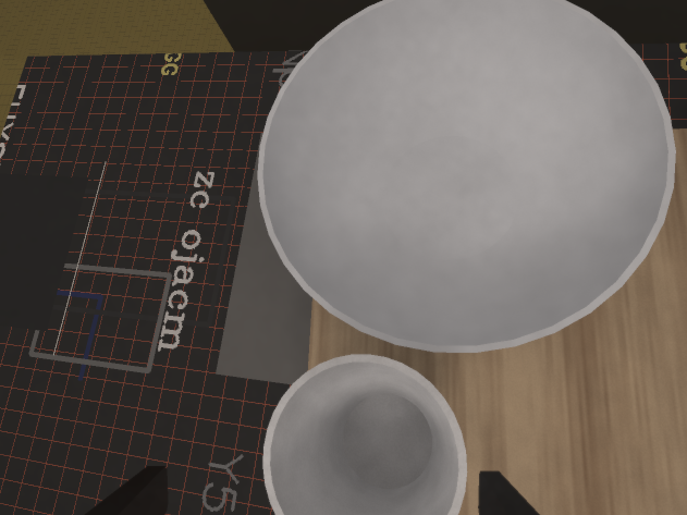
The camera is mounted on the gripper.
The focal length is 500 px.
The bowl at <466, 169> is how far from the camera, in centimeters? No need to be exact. around 30 cm
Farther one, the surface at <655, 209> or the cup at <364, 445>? the cup at <364, 445>
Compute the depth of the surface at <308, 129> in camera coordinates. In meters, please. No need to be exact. around 0.29 m
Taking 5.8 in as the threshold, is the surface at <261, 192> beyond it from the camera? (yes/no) yes
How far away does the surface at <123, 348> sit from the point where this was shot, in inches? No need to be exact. around 13 in
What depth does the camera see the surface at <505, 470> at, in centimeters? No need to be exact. around 26 cm
